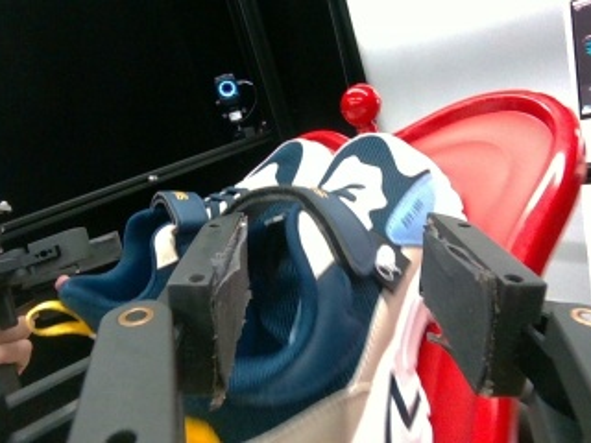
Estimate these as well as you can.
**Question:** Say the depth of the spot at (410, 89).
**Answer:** 1560 millimeters.

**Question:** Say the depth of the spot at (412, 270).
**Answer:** 178 millimeters.

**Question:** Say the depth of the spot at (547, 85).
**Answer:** 1293 millimeters.

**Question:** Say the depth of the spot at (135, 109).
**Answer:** 1205 millimeters.

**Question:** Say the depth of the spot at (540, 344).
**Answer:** 66 millimeters.

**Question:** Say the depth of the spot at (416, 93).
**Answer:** 1552 millimeters.

